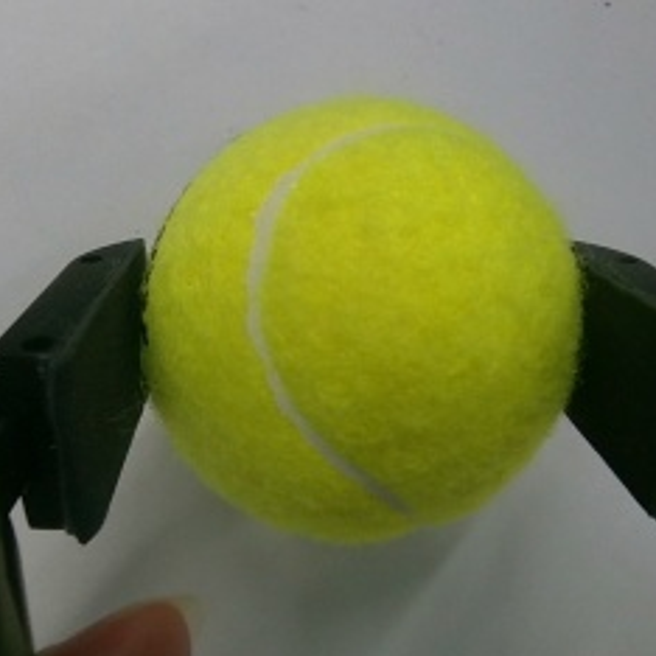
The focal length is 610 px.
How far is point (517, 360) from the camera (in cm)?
8.4
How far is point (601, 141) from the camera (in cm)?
18.3
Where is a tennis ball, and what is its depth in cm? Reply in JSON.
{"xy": [357, 357], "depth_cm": 7.9}
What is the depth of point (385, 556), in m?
0.13
